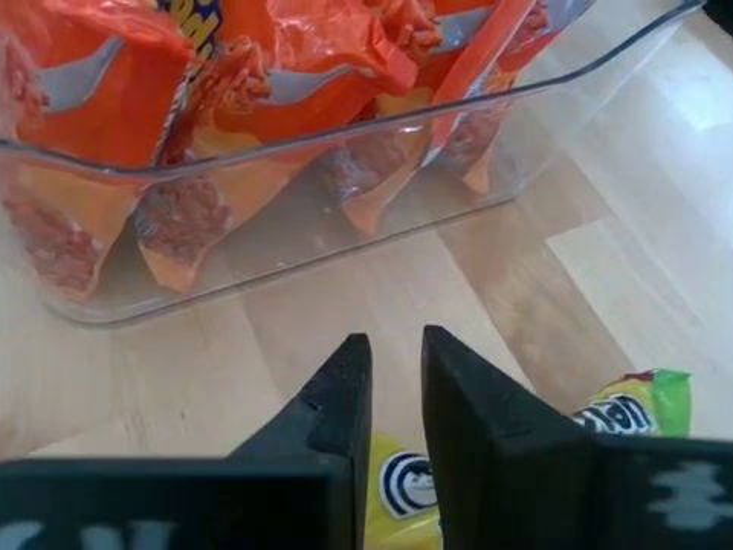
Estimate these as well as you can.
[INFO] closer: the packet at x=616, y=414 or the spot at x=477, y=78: the packet at x=616, y=414
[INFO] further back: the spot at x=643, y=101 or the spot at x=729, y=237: the spot at x=643, y=101
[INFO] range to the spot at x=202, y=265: 0.192 meters
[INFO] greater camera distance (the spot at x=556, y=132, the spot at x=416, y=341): the spot at x=556, y=132
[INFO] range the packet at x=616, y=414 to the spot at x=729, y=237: 0.154 meters
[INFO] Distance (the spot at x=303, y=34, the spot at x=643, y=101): 0.243 meters
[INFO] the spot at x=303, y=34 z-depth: 0.140 meters
